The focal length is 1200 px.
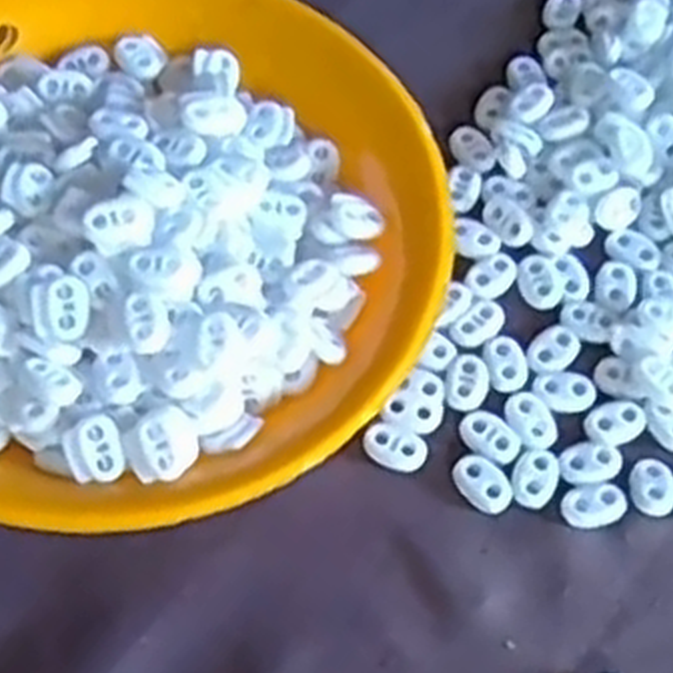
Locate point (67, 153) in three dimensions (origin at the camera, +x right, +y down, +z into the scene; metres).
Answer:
(-0.099, -0.067, 0.439)

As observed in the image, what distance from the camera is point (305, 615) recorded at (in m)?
0.396

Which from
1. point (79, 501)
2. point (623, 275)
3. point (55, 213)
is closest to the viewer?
point (79, 501)

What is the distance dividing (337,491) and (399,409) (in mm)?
38

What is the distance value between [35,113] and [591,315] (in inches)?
8.93

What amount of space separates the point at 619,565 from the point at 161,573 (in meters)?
0.157

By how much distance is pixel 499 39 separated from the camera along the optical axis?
0.539m

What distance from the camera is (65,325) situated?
396 millimetres

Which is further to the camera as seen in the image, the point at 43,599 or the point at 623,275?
the point at 623,275

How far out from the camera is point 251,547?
16.02 inches

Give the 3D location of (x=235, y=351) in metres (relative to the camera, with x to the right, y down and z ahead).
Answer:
(-0.033, 0.005, 0.394)

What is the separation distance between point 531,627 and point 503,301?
0.128m

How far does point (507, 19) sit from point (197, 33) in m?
0.145

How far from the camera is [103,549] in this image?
401 mm

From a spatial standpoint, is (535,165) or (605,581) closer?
(605,581)

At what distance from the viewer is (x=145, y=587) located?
1.297ft

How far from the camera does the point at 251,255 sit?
42.6cm

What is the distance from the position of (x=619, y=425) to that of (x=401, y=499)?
85 millimetres

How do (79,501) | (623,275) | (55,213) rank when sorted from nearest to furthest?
(79,501) → (55,213) → (623,275)

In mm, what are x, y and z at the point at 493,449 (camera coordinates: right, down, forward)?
(56, 40, 429)

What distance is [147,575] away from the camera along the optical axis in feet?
1.303

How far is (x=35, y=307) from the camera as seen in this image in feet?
1.303
